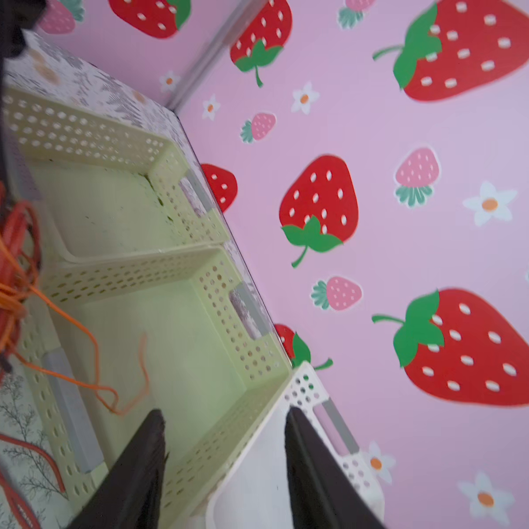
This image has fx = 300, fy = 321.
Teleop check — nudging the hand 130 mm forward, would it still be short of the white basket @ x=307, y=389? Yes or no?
Yes
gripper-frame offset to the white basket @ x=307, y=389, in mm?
Right: 136 mm; down: 300 mm; forward: 270 mm
